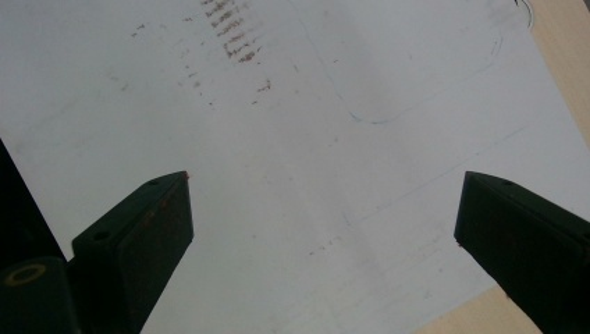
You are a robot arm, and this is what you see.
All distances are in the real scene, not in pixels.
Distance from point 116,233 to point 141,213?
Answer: around 0.8cm
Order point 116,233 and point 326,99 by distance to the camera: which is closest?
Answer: point 116,233
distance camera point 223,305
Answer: around 28.8cm
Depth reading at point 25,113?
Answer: around 28.2cm
